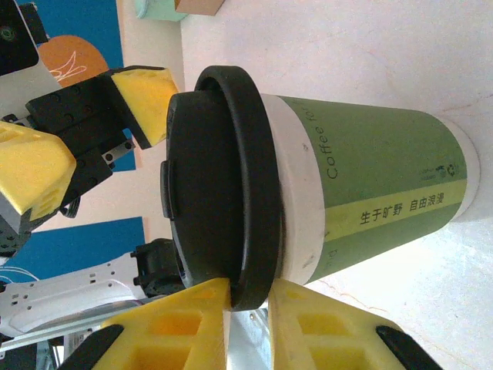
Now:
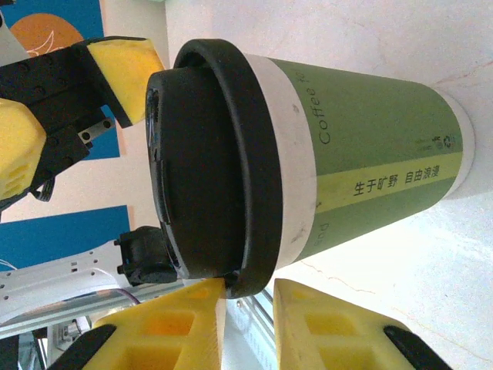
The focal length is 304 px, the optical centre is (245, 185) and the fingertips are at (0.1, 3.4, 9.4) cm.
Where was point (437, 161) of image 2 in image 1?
[442, 189]
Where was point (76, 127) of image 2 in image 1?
[100, 149]
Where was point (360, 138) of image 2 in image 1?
[366, 171]
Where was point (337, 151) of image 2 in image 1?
[343, 184]
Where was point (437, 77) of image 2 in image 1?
[442, 106]
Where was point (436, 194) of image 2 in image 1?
[441, 219]
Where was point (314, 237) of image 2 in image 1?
[323, 263]
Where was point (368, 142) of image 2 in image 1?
[373, 175]
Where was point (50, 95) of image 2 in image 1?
[78, 121]
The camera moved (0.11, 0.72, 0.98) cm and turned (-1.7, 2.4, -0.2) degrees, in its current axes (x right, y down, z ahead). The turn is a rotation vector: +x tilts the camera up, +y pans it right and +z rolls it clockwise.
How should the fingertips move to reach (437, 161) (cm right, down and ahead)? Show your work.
In image 1: (442, 189)
Lens distortion: small
Without the rotation = (442, 189) rotated by (1.7, -2.4, 0.2) degrees = (424, 181)
Disparity in y = 181 − 161 = 20 px
Pixels from centre = 181 − 185 = -4 px
Depth = (focal length × move down − pixels from centre × move ahead) ÷ disparity = (304 × 0.72 − (-4) × 0.98) ÷ 20 = (218.88 − (-3.92)) ÷ 20 = 222.8 ÷ 20 = 11.1 cm
Right of the camera = (x − centre x) × depth ÷ focal length = (437 − 245) × 11.1 ÷ 304 = 7.0 cm
Down from the camera = (y − centre y) × depth ÷ focal length = (161 − 185) × 11.1 ÷ 304 = -0.9 cm
From the fingertips = (right, down, depth) − fingertips = (7.0, -0.9, 11.1) − (0.1, 3.4, 9.4) = (6.9, -4.3, 1.7) cm
Between the fingers? no
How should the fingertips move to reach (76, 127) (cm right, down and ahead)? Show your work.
In image 1: (100, 149)
Lens distortion: small, but the parallax is too slight for a reliable depth
Estimated depth ≈ 22.0 cm
Right of the camera = (x − centre x) × depth ÷ focal length = (76 − 245) × 22.0 ÷ 304 = -12.2 cm
Down from the camera = (y − centre y) × depth ÷ focal length = (127 − 185) × 22.0 ÷ 304 = -4.2 cm
From the fingertips = (right, down, depth) − fingertips = (-12.2, -4.2, 22.0) − (0.1, 3.4, 9.4) = (-12.3, -7.6, 12.6) cm
Between the fingers? no
